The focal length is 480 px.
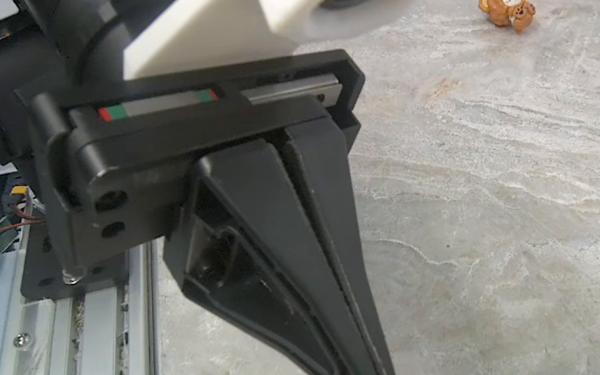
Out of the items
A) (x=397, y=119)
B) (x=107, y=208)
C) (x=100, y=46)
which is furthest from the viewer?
(x=397, y=119)

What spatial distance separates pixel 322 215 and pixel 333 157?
19 mm

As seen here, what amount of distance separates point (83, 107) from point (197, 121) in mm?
26

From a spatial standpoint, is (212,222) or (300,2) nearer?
(300,2)

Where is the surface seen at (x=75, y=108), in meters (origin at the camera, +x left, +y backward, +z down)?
(0.053, -0.138, -0.018)

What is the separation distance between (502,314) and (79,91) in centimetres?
31.9

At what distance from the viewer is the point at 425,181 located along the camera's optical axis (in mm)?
450

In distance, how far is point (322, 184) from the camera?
5.94 inches

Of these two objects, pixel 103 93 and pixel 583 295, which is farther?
pixel 583 295

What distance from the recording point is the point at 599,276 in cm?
35.9

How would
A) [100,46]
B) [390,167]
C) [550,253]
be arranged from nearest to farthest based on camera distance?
[100,46]
[550,253]
[390,167]

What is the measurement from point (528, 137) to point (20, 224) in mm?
468

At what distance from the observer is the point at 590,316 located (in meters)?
0.34

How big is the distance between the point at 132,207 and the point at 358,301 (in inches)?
2.60

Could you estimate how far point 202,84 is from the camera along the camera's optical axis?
0.510 feet

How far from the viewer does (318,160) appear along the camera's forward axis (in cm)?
15.3

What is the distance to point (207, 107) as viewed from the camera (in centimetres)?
14.8

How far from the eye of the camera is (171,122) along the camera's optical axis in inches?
5.56

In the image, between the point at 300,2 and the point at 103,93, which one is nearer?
the point at 300,2

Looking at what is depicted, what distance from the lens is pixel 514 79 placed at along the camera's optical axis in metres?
0.54

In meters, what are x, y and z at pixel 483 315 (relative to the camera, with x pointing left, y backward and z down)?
(-0.143, -0.351, 0.094)

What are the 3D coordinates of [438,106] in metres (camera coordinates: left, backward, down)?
(-0.155, -0.520, -0.083)

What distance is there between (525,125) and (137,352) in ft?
1.35
